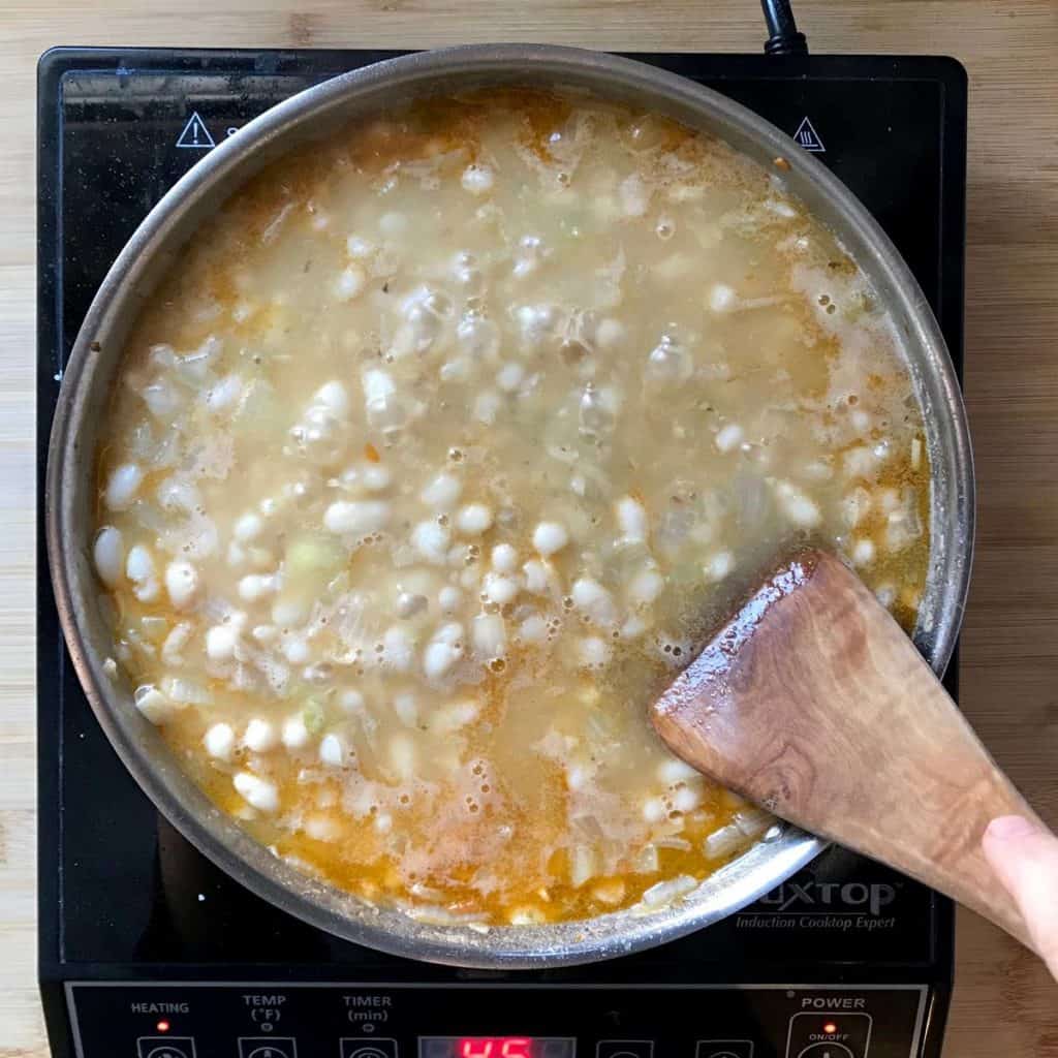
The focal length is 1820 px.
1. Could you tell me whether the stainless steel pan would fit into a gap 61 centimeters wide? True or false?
true
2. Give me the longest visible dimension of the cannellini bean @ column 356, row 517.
2.1 centimeters
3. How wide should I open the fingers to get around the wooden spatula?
6.5 centimeters
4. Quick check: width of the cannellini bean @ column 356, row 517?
1.0 centimeters
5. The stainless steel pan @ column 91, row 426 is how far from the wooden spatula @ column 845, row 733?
24.6 centimeters
